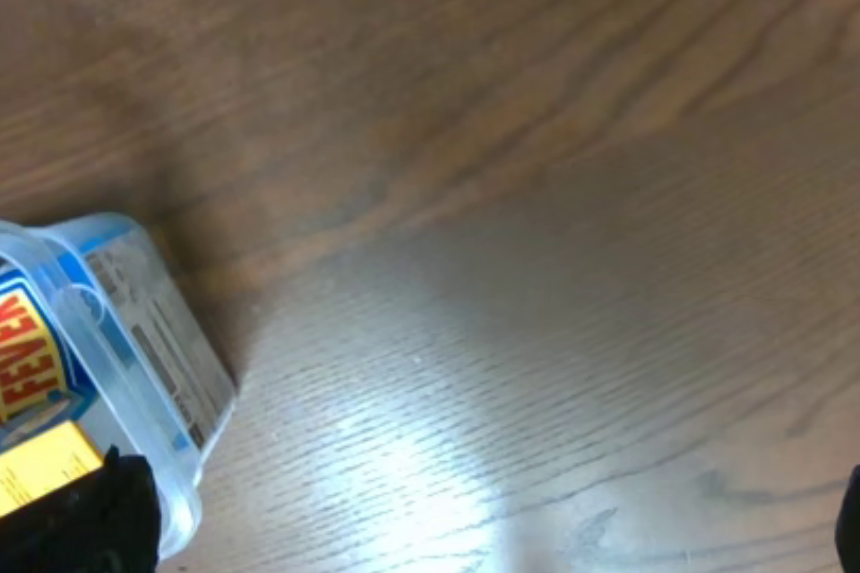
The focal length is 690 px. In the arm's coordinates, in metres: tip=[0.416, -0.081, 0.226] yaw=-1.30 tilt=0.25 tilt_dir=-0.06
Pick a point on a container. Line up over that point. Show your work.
Container: pixel (151, 397)
Spot straight below the gripper: (459, 240)
Error right in the image ≈ -0.120 m
Error up in the image ≈ -0.050 m
Image right, in the arm's axes = (cos(yaw), sin(yaw)) = (cos(-1.30), sin(-1.30)) = (0.267, -0.964)
Image up, in the arm's axes = (-sin(yaw), cos(yaw)) = (0.964, 0.267)
Move = error right × image right + error up × image up = -0.120 × (0.267, -0.964) + (-0.050) × (0.964, 0.267) = (-0.080, 0.102) m
New position = tip + move = (0.416, -0.081) + (-0.080, 0.102) = (0.336, 0.021) m
Length of the move = √((-0.080)² + 0.102²) = 0.130 m
Lined up already (within 0.02 m)? 0.130 ≥ 0.02, so no
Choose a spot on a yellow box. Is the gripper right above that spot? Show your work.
Yellow box: pixel (52, 459)
Spot straight below the gripper: (459, 240)
Error right in the image ≈ -0.150 m
Error up in the image ≈ -0.065 m
Image right, in the arm's axes = (cos(yaw), sin(yaw)) = (cos(-1.30), sin(-1.30)) = (0.267, -0.964)
Image up, in the arm's axes = (-sin(yaw), cos(yaw)) = (0.964, 0.267)
Move = error right × image right + error up × image up = -0.150 × (0.267, -0.964) + (-0.065) × (0.964, 0.267) = (-0.103, 0.127) m
New position = tip + move = (0.416, -0.081) + (-0.103, 0.127) = (0.313, 0.046) m
Length of the move = √((-0.103)² + 0.127²) = 0.164 m
Lined up (within 0.02 m)? 0.164 ≥ 0.02, so no
